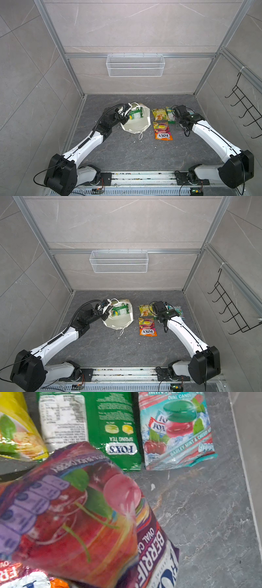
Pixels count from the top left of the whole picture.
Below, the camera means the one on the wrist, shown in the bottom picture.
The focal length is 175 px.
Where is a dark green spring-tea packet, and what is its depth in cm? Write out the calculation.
Location: (84, 405)
Opposite edges: (39, 413), (132, 399)
Apparent size = √((132 - 39)² + (413 - 399)²) = 94 px
Physical size ≈ 12.4 cm
Distance = focal length × physical size / apparent size = 175 × 12.4 / 94 = 23.1 cm
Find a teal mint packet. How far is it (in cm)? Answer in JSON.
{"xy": [173, 416], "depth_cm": 25.7}
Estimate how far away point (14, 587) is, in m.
0.194
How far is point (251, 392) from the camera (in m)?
0.341
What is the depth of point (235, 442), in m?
0.322
